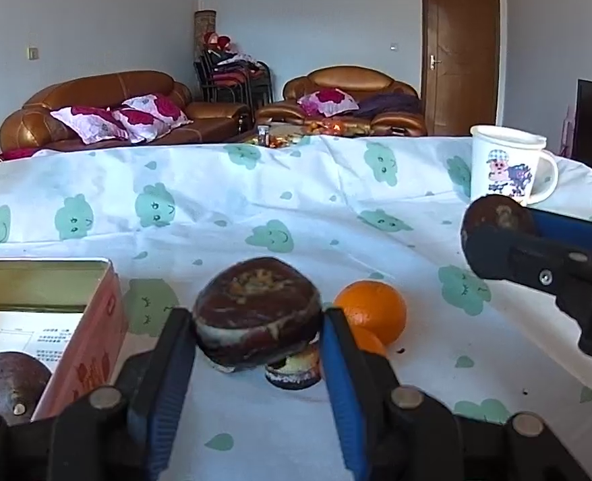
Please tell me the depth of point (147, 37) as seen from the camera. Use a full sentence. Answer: The distance between the camera and point (147, 37) comes out to 3.50 m.
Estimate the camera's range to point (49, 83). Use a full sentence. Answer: Looking through the camera, point (49, 83) is about 2.49 m away.
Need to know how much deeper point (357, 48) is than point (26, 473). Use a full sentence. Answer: From the camera, point (357, 48) is more distant than point (26, 473) by 4.05 m.
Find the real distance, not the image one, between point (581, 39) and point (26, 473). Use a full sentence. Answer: A string stretched from point (581, 39) to point (26, 473) would measure 3.57 m.
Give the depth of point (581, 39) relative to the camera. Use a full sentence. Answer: From the viewpoint of this photo, point (581, 39) is 2.33 m away.
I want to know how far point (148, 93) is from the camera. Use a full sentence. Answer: From where the picture was taken, point (148, 93) is about 3.19 m away.
